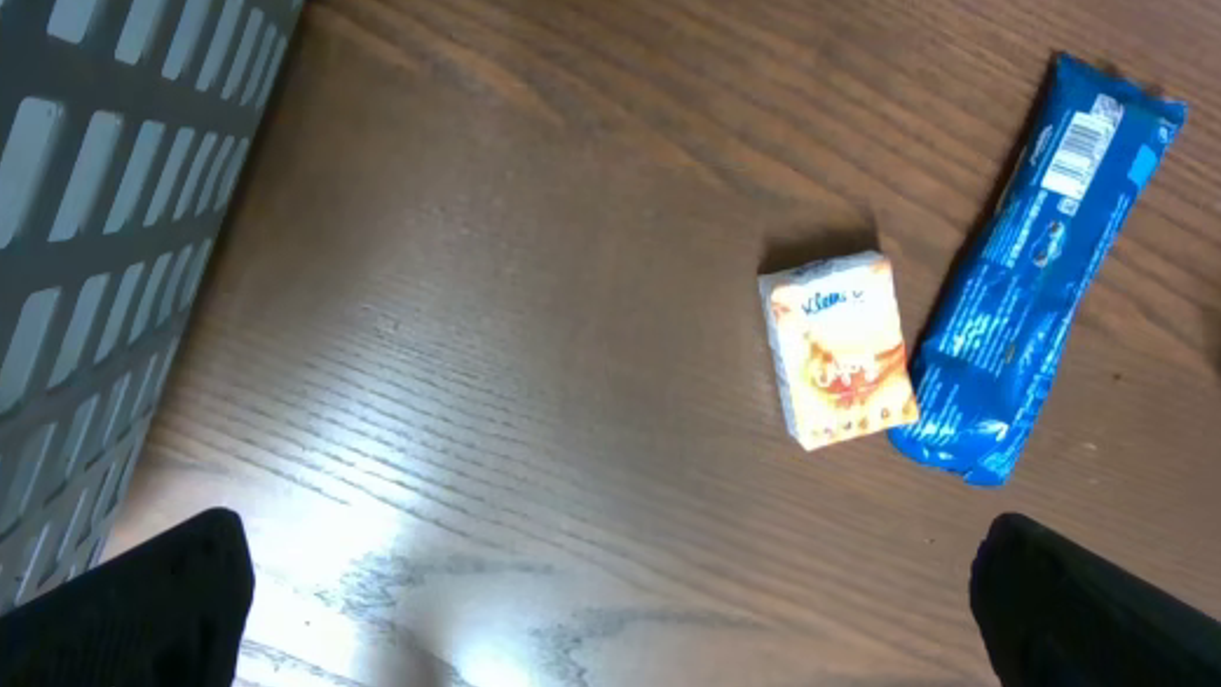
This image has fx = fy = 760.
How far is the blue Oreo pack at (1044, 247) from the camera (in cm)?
32.9
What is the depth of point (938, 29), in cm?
33.7
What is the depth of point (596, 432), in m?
0.336
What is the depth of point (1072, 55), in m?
0.347
